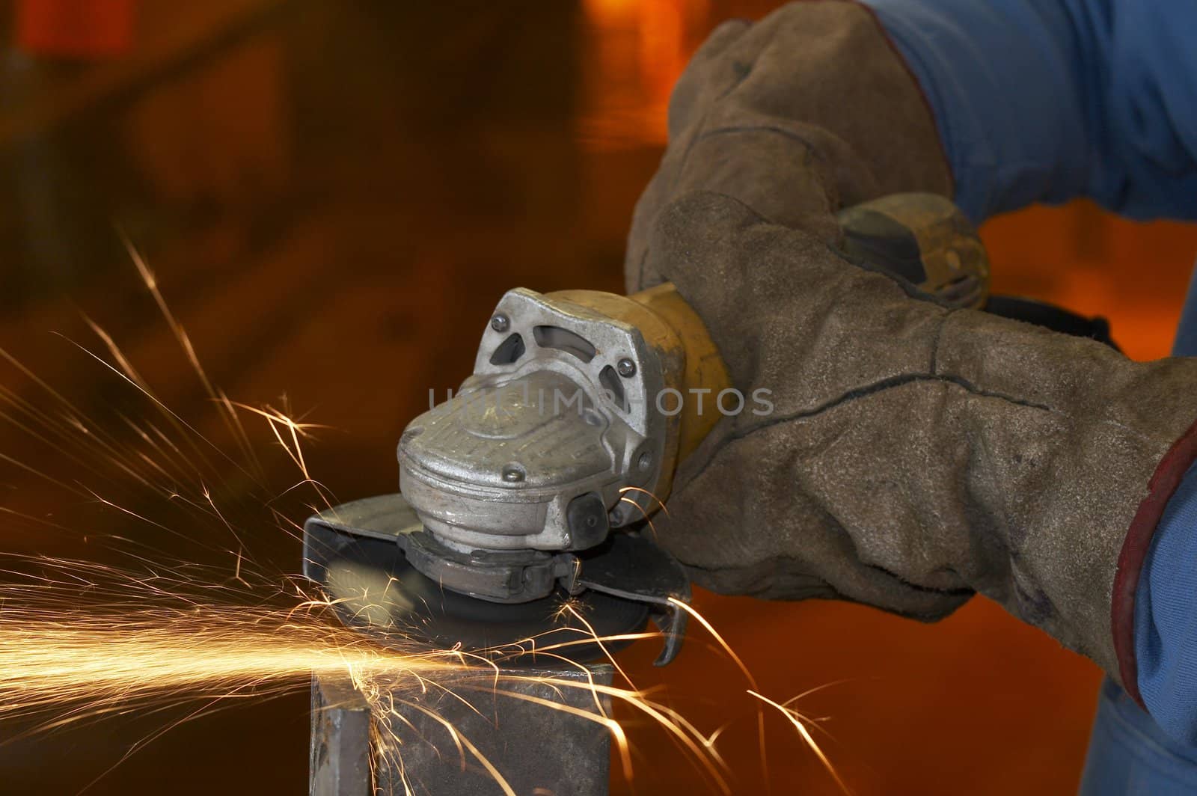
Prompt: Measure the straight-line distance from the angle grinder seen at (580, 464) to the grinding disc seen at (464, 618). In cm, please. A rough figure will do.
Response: They're about 7 cm apart.

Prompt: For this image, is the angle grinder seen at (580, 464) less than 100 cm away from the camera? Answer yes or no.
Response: Yes.

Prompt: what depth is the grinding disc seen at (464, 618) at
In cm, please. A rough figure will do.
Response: The camera is 61 cm from the grinding disc seen at (464, 618).

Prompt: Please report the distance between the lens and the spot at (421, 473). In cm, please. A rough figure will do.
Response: The depth is 59 cm.

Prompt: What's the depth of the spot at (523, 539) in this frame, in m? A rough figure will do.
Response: 0.60 m.

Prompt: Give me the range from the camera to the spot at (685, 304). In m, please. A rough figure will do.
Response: It's roughly 0.68 m from the lens.

